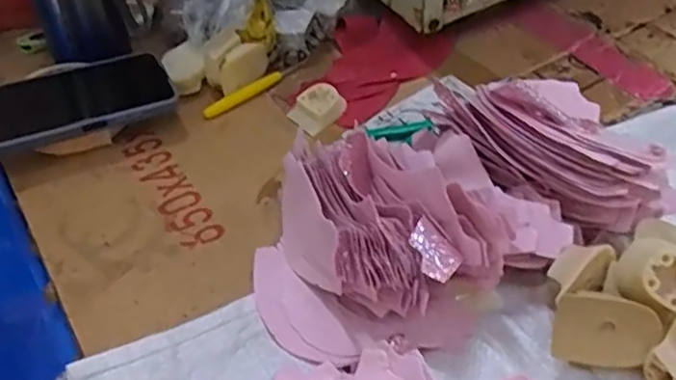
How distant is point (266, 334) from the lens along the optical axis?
411 millimetres

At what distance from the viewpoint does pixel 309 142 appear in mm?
444

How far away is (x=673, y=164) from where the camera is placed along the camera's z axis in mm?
484

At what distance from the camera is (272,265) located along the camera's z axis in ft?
1.453

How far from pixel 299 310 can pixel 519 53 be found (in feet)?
1.059

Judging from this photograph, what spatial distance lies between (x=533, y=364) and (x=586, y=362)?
1.18 inches

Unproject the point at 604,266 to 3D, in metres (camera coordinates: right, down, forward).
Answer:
(0.157, 0.045, 0.389)

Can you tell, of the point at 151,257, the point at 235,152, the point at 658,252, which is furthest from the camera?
the point at 235,152

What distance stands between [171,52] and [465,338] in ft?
1.196

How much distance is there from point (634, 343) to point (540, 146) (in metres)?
0.124

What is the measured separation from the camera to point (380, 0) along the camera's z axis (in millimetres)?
612

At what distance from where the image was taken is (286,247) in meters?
0.449

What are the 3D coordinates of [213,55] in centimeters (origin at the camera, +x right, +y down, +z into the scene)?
(-10.3, -11.1, 54.7)

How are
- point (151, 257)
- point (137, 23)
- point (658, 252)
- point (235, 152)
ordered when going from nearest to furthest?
point (658, 252) < point (151, 257) < point (235, 152) < point (137, 23)

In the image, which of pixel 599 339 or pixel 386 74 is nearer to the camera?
pixel 599 339

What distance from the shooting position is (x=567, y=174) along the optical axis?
399mm

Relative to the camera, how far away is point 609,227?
42.3cm

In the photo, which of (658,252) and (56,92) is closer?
(658,252)

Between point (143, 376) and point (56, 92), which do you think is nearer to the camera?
point (143, 376)

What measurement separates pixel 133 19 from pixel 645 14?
47.8 centimetres

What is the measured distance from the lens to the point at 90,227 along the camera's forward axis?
1.536 ft

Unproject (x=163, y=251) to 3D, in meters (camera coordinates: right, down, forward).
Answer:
(-0.121, 0.042, 0.456)

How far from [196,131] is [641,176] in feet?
1.107
